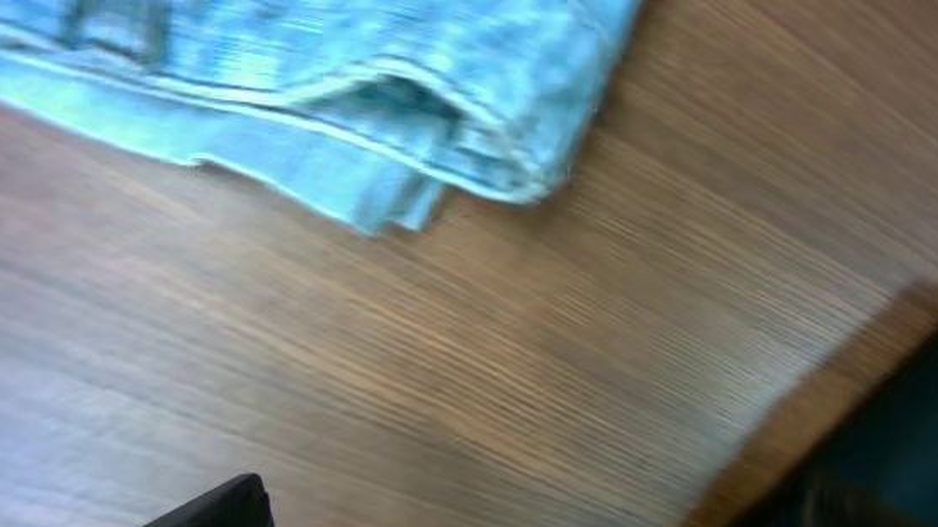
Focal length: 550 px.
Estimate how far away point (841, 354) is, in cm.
24.8
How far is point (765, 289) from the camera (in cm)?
23.4
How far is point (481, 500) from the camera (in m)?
0.224
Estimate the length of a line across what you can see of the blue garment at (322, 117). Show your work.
True size ≈ 16.1 cm
Edge pixels: (34, 117), (592, 117)
Size in the image = 592 - 34 = 558 px
